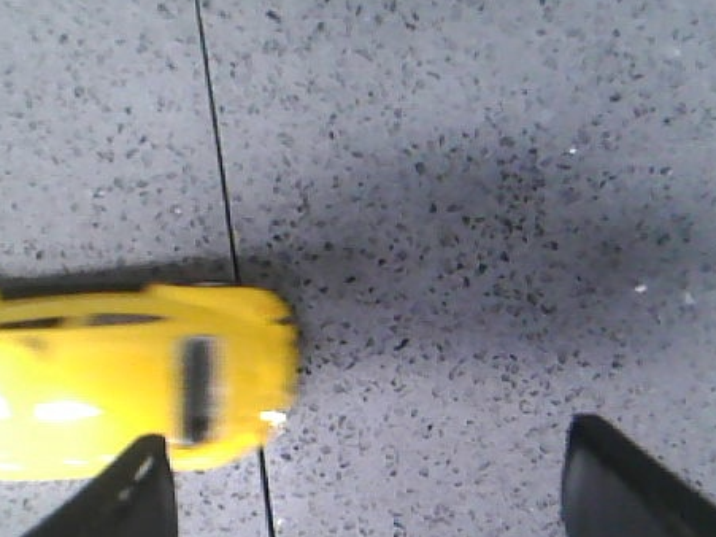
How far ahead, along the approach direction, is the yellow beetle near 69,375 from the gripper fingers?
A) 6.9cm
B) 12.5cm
A
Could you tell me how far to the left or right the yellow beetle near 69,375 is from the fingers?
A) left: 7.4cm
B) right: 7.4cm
A
